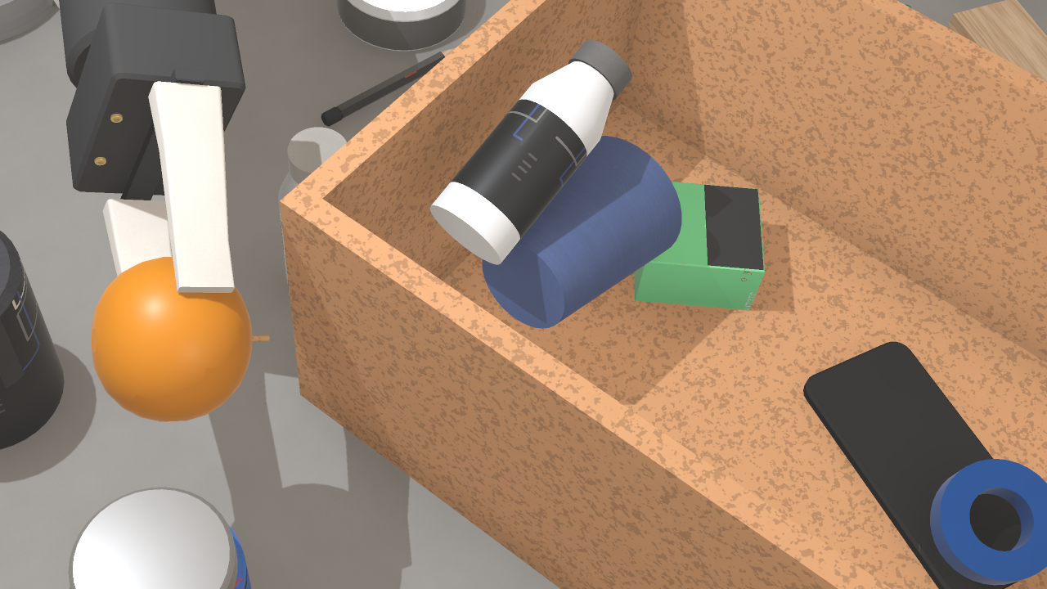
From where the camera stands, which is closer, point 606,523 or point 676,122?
point 606,523

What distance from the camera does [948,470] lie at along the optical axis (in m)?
0.72

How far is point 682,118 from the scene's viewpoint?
0.83 metres

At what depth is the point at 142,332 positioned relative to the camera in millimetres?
521

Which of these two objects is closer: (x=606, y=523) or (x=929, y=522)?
(x=606, y=523)

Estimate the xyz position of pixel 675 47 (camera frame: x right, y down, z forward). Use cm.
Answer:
(9.0, -14.6, 79.4)

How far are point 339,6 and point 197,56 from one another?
31.6 centimetres

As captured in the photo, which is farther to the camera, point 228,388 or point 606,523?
point 606,523

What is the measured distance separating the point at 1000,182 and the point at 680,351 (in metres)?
0.19

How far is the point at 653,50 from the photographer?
0.81 metres

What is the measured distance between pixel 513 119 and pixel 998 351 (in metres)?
0.33

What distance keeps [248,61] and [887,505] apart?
1.555 feet

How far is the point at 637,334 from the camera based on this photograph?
0.76m

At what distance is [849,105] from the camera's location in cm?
73.9

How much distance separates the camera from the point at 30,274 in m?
0.75

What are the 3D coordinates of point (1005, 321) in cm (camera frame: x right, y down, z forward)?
(27.8, 1.5, 77.3)

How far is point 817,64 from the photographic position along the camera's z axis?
0.73 meters
